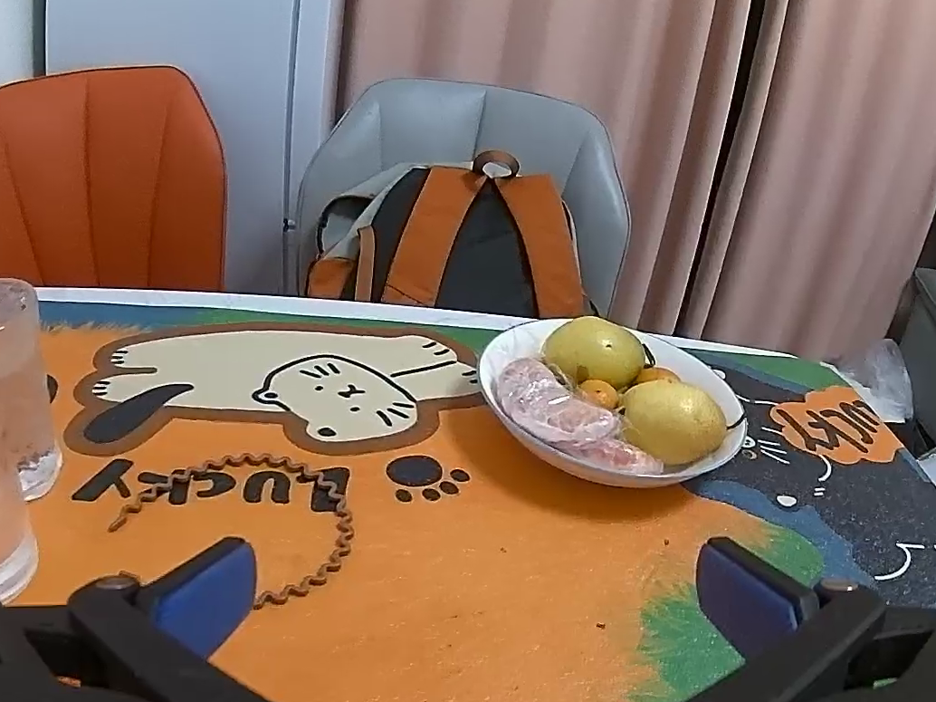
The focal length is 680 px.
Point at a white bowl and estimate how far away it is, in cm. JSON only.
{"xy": [519, 341], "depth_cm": 54.2}
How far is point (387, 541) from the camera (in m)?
0.391
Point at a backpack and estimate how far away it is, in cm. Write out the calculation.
Pixel: (463, 238)
Edges: (321, 216), (574, 239)
Span in pixels = sqrt((574 - 321)^2 + (239 - 216)^2) = 254 px
Real span ≈ 34.7 cm
Depth = focal length * real span / span in pixels = 680 * 34.7 / 254 = 92.9 cm
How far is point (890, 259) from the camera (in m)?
1.863
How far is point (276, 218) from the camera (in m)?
1.163
